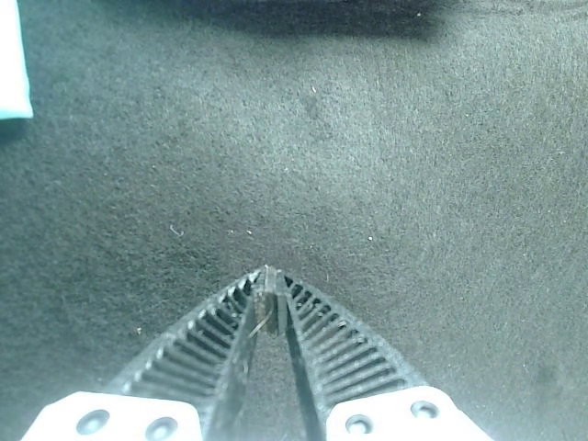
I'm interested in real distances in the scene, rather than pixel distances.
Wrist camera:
Question: How far does the spot at pixel <152, 39> sit from the spot at pixel <261, 402>?
Answer: 13.7 cm

Question: Please tell me the depth of the spot at pixel <508, 33> as seen from the camera.
Answer: 20.6 cm

Question: Estimate, in the real 3D scene, the distance from the spot at pixel <508, 33> to the spot at pixel <482, 320>.
Answer: 14.0 cm

Question: which is nearer, the spot at pixel <261, 402> or the spot at pixel <204, 415>
Answer: the spot at pixel <204, 415>

